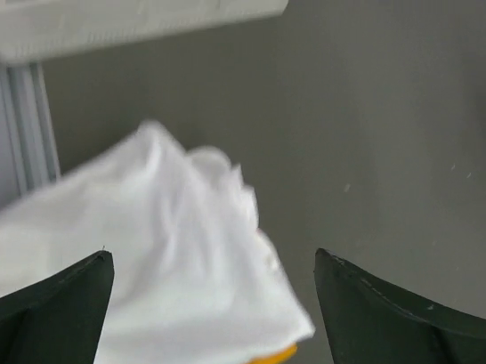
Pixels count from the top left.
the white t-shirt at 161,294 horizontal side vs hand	Left
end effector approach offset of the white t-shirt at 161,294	50 mm
